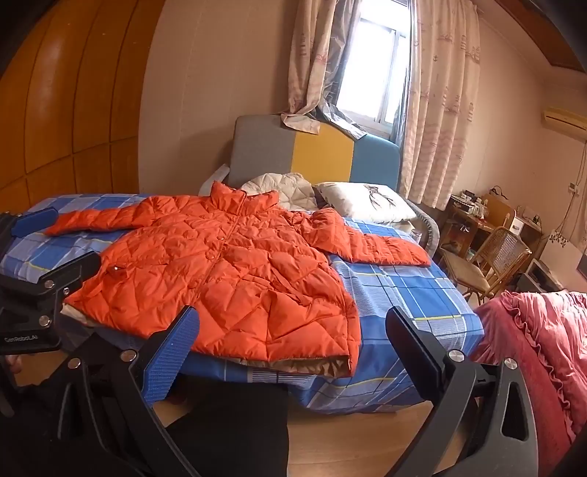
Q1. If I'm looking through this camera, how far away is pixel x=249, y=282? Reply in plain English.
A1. From the lens, pixel x=249, y=282 is about 38.2 cm away.

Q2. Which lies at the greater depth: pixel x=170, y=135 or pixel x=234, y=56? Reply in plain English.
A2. As for pixel x=170, y=135 and pixel x=234, y=56, the farther away is pixel x=170, y=135.

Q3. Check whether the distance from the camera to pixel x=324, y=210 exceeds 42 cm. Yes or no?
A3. yes

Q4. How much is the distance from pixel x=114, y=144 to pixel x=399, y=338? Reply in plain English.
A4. distance from pixel x=114, y=144 to pixel x=399, y=338 is roughly 185.4 cm

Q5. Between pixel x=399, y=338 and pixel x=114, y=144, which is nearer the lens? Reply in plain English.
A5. The nearer to the camera, of pixel x=114, y=144 and pixel x=399, y=338, is pixel x=399, y=338.

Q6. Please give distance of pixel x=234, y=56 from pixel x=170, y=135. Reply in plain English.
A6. The distance from pixel x=234, y=56 to pixel x=170, y=135 is 79.2 cm.

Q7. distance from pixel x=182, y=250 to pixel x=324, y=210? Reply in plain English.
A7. distance from pixel x=182, y=250 to pixel x=324, y=210 is roughly 40.0 cm

